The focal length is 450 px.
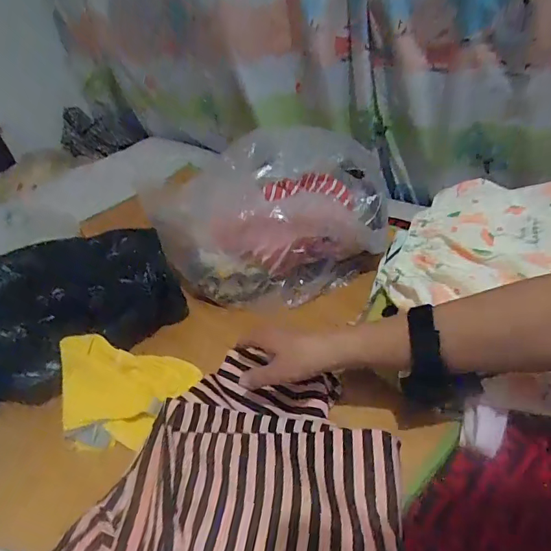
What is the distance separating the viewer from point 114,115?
1.43 meters

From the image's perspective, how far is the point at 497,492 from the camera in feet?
1.34

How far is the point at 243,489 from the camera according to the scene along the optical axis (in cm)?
43.0

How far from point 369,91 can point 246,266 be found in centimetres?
33.6

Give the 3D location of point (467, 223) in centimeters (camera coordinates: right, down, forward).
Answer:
(24.2, -6.5, 56.2)

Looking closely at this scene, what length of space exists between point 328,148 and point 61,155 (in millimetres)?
1139

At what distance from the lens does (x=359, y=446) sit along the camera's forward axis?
16.85 inches

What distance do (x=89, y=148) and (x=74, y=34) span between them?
1.164ft

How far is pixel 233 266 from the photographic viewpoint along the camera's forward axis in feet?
2.19

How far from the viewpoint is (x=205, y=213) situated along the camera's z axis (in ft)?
2.10

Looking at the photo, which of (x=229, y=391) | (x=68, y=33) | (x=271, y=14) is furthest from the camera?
(x=68, y=33)

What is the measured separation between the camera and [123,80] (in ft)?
4.09

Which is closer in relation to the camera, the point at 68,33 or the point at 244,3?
the point at 244,3

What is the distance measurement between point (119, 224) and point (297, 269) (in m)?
0.48

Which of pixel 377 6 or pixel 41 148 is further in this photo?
pixel 41 148

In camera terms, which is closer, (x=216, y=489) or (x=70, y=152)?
(x=216, y=489)

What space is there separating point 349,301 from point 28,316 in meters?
0.45

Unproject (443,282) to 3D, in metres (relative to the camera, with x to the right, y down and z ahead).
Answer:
(0.186, 0.008, 0.495)

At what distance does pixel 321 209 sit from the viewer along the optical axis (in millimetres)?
597

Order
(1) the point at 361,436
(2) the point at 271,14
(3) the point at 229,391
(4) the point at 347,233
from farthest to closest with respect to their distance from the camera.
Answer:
1. (2) the point at 271,14
2. (4) the point at 347,233
3. (3) the point at 229,391
4. (1) the point at 361,436

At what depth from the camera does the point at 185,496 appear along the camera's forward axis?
1.429ft

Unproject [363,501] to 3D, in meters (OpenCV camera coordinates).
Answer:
(0.078, 0.200, 0.394)

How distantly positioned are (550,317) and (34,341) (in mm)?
584
